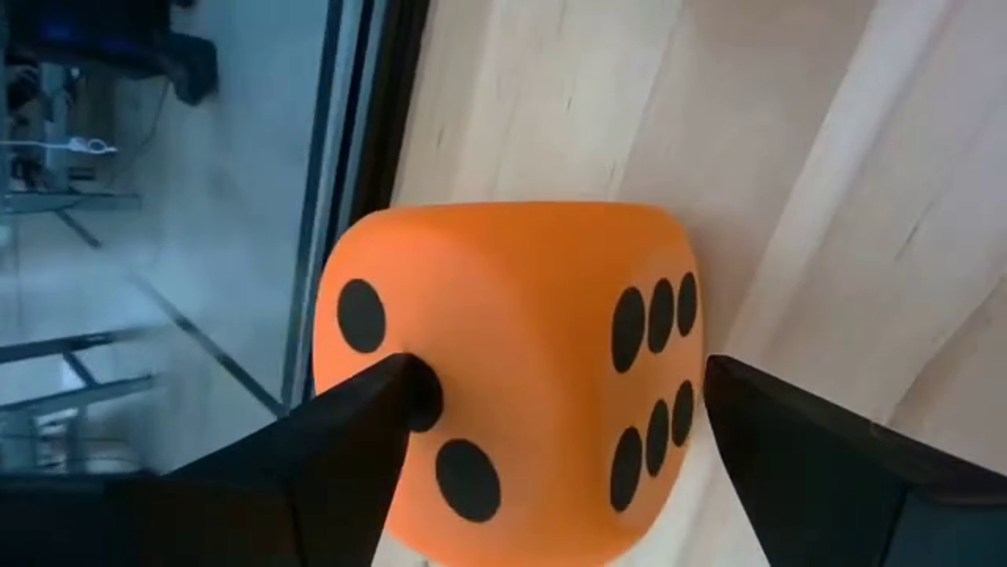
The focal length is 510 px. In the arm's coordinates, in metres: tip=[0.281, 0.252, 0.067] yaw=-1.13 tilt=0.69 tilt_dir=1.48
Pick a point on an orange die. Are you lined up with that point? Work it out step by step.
Orange die: pixel (537, 293)
Where the gripper would land if it went straight down: (555, 377)
Error right in the image ≈ 0.004 m
Error up in the image ≈ 0.019 m
Image right, in the arm's axes = (cos(yaw), sin(yaw)) = (cos(-1.13), sin(-1.13)) = (0.427, -0.904)
Image up, in the arm's axes = (-sin(yaw), cos(yaw)) = (0.904, 0.427)
Move = error right * image right + error up * image up = 0.004 * (0.427, -0.904) + 0.019 * (0.904, 0.427) = (0.019, 0.004) m
New position = tip + move = (0.281, 0.252) + (0.019, 0.004) = (0.300, 0.256) m
Distance to move = sqrt(0.019^2 + 0.004^2) = 0.019 m
Lined up (within 0.02 m)? 0.019 < 0.02, so yes
